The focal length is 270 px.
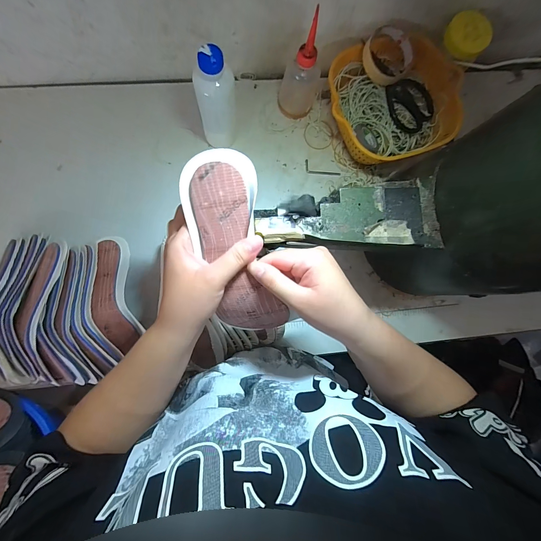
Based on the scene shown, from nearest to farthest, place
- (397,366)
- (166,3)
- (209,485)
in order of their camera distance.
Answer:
(209,485), (397,366), (166,3)

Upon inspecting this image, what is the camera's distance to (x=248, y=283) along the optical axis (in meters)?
0.279

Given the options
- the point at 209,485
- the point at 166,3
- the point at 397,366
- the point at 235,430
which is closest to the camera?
the point at 209,485

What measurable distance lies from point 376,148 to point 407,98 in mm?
97

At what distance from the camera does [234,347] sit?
428 mm

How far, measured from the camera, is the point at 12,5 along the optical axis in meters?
0.346

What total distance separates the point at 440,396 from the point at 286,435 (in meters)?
0.181

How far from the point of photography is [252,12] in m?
0.398

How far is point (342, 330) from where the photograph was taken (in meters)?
0.250

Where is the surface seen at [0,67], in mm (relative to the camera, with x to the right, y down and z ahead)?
(-421, -316, 419)

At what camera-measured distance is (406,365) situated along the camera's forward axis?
0.287m

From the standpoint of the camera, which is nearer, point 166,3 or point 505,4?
point 166,3

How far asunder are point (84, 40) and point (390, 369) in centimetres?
61.5

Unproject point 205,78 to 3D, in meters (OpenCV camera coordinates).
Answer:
(-0.084, -0.248, 0.350)

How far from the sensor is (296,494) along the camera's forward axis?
19.4cm

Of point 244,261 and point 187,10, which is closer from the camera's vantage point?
point 244,261

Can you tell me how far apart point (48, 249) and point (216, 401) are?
1.188 feet

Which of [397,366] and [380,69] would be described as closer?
[397,366]

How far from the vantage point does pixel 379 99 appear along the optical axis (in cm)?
46.6

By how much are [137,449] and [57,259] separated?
307 millimetres

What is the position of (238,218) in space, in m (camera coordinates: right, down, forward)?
(-0.030, -0.049, 0.260)

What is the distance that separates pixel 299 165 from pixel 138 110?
1.003ft

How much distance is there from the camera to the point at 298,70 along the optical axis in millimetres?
424
